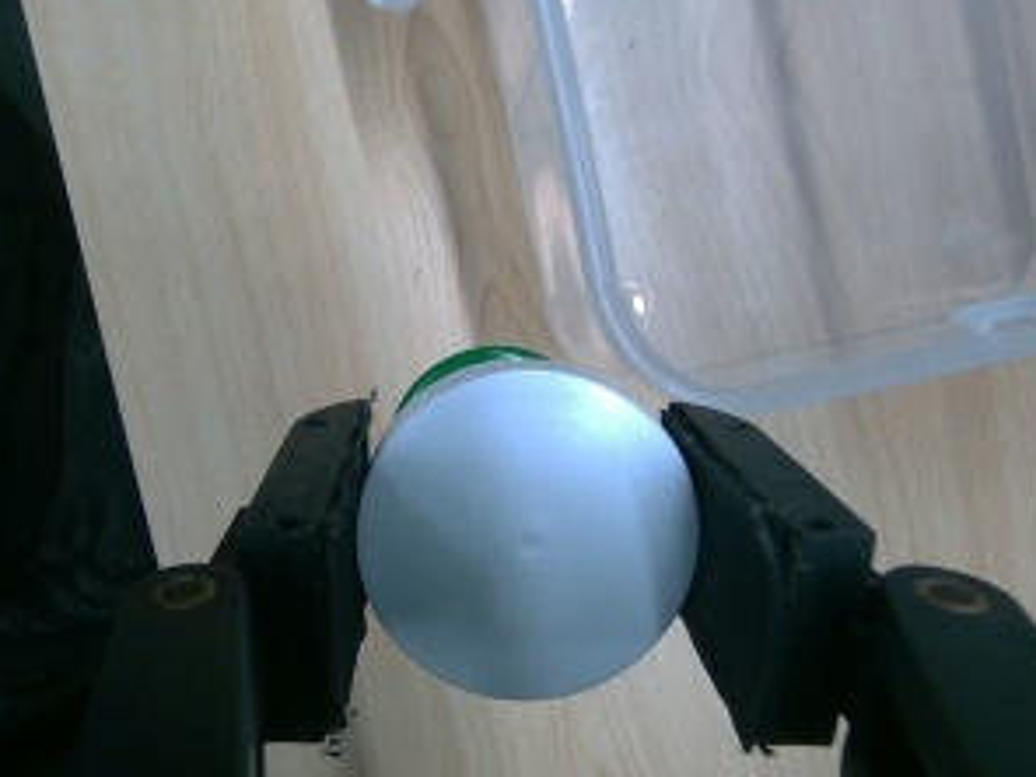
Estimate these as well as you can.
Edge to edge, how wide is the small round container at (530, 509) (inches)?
1.5 in.
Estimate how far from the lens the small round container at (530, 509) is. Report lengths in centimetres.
8.5 cm.
